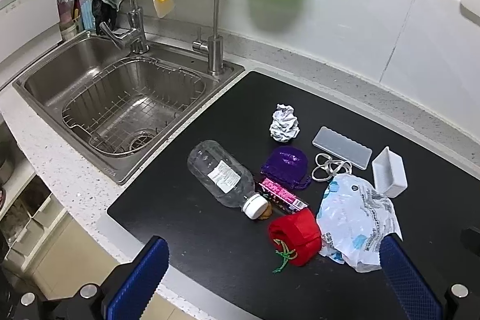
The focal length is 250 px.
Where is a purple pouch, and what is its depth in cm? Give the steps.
Position in the image: (286, 164)
Edges: (269, 155), (311, 180)
Size in the image = sqrt((311 - 269)^2 + (180 - 155)^2) = 49 px
True size ≈ 8.0 cm
Distance = focal length * true size / size in the image = 250 * 8.0 / 49 = 40.8 cm
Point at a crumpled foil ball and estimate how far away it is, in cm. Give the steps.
Position in the image: (284, 123)
Edges: (281, 142), (290, 105)
Size in the image = sqrt((290 - 281)^2 + (142 - 105)^2) = 38 px
True size ≈ 6.8 cm
Distance = focal length * true size / size in the image = 250 * 6.8 / 38 = 44.7 cm
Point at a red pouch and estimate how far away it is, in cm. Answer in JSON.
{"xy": [296, 236], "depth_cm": 29.7}
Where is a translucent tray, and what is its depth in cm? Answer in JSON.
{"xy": [341, 147], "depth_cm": 44.6}
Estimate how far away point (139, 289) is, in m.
0.078
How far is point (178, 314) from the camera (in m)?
0.905
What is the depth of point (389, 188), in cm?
37.7
